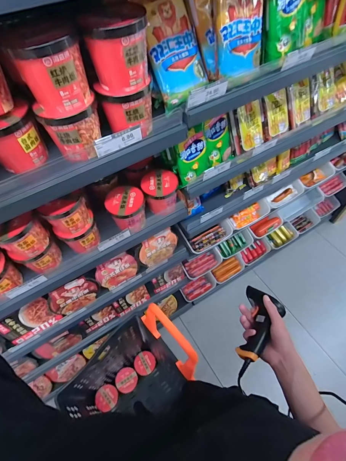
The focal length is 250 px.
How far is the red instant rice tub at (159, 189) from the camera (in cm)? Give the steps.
Opposite edges: (159, 169), (159, 214)
Actual span ~ 14.2 cm
Span in the image = 214 - 169 = 45 px
Depth = focal length * actual span / span in the image = 250 * 14.2 / 45 = 78.9 cm
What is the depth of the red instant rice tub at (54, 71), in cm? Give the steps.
Opposite edges: (37, 25), (64, 118)
Actual span ~ 16.0 cm
Span in the image = sqrt((64 - 37)**2 + (118 - 25)**2) = 97 px
Depth = focal length * actual span / span in the image = 250 * 16.0 / 97 = 41.2 cm
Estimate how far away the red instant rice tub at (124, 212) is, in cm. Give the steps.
Opposite edges: (124, 185), (124, 230)
Actual span ~ 13.3 cm
Span in the image = 230 - 185 = 45 px
Depth = focal length * actual span / span in the image = 250 * 13.3 / 45 = 73.9 cm
